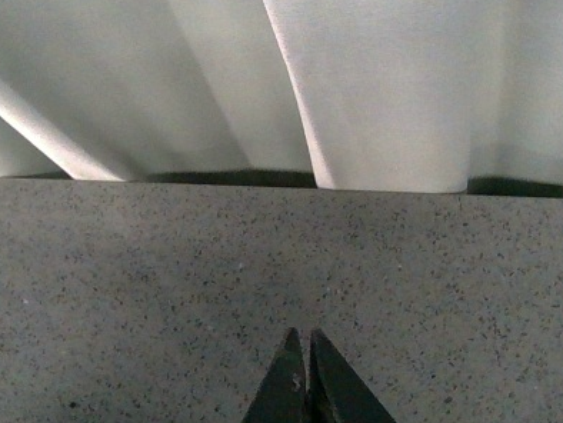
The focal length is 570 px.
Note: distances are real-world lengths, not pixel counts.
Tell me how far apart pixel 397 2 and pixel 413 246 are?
160mm

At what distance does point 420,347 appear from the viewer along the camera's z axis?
1.029ft

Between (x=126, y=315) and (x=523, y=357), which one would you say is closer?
(x=523, y=357)

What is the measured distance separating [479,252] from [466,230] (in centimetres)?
1.5

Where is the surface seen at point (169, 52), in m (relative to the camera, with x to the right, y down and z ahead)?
(-0.071, -0.101, 0.356)

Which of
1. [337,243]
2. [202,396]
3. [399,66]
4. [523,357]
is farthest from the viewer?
[337,243]

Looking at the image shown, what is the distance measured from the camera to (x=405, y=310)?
0.326m

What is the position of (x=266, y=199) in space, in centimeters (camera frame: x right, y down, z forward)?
(-1.0, -0.8, 38.3)

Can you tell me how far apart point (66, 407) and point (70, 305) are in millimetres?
69

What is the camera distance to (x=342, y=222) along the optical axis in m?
0.362

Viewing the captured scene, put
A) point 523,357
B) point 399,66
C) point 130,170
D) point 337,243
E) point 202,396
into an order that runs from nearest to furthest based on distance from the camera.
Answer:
1. point 399,66
2. point 523,357
3. point 202,396
4. point 337,243
5. point 130,170

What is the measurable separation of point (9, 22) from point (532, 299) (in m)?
0.321

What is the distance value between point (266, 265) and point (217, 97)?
0.404ft

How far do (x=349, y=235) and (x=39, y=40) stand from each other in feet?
0.714

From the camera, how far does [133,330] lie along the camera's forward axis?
35.8 centimetres

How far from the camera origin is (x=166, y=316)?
35.7 cm

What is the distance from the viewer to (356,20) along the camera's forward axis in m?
0.233

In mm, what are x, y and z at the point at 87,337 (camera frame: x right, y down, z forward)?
(-126, 83, 362)

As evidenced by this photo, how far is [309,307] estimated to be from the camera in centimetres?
33.9

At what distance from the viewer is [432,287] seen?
12.94 inches

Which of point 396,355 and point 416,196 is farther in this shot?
point 416,196

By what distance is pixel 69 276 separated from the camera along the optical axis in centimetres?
39.0

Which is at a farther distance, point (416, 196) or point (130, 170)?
point (130, 170)
